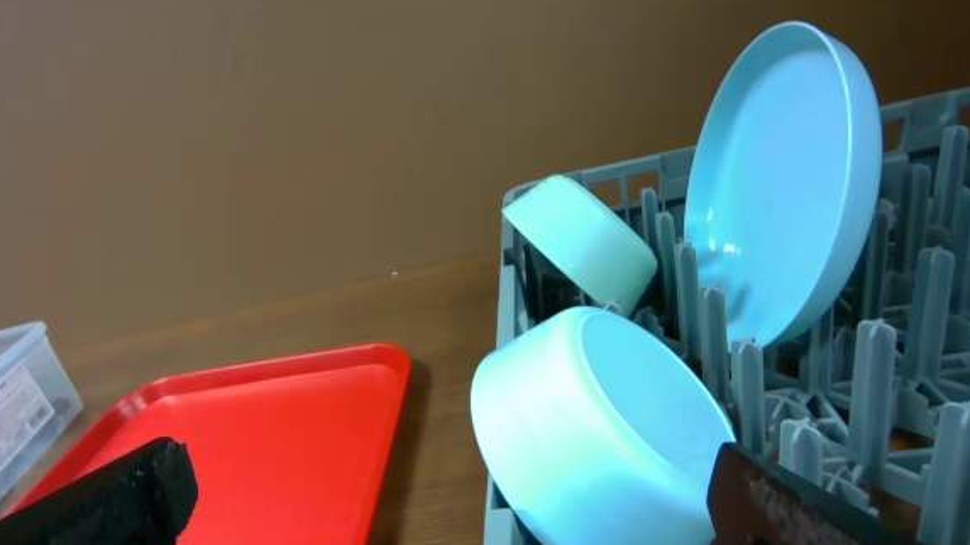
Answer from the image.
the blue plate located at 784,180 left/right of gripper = right
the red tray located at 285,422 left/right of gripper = left
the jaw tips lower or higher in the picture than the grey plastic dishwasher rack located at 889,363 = lower
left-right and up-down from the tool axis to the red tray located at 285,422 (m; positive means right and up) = (-0.130, -0.222)
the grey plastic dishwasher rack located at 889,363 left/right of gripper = right
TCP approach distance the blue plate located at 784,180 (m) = 0.246
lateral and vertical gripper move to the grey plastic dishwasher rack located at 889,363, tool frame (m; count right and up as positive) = (0.186, -0.061)
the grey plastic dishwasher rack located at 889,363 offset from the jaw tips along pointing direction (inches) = 4.8
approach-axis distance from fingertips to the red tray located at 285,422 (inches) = 10.7
